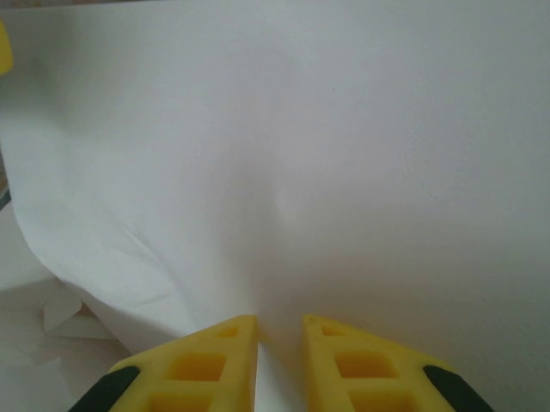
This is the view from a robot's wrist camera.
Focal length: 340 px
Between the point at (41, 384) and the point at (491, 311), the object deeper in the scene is the point at (41, 384).
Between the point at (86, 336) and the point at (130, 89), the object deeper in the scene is the point at (86, 336).
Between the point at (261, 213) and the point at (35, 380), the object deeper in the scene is the point at (35, 380).
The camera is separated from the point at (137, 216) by 13.0 cm.
